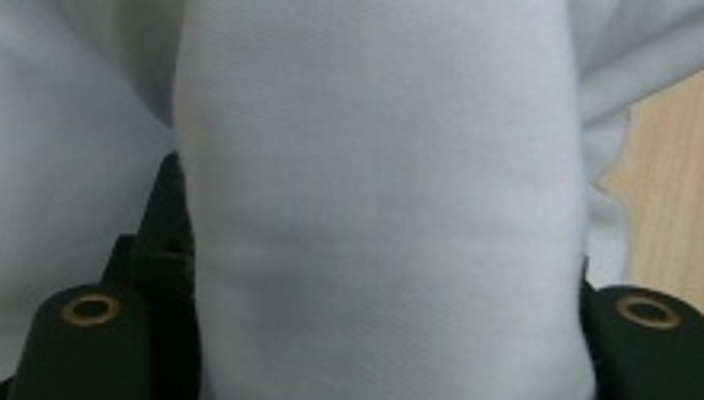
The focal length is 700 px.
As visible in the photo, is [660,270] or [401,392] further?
[660,270]

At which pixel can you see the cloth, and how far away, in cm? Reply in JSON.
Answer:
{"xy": [356, 120], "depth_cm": 6.0}

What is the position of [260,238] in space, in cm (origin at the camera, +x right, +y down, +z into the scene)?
(-0.8, 0.3, 6.3)

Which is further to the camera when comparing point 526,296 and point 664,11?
point 664,11

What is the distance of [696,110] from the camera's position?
0.217 m

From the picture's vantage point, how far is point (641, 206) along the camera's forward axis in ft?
0.671

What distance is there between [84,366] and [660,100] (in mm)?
196

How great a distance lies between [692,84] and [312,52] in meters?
0.192

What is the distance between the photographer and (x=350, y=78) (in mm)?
60

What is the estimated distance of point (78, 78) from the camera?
10.0 cm

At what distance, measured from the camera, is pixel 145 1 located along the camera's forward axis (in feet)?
0.238

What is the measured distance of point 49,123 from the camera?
103mm

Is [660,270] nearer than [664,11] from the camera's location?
No

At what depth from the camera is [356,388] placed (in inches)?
2.42

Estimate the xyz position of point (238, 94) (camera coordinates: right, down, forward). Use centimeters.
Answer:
(-1.0, -1.0, 6.2)

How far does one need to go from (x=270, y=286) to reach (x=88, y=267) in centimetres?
6.9

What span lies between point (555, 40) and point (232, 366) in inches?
1.64

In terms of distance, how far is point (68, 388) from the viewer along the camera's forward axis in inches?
2.39
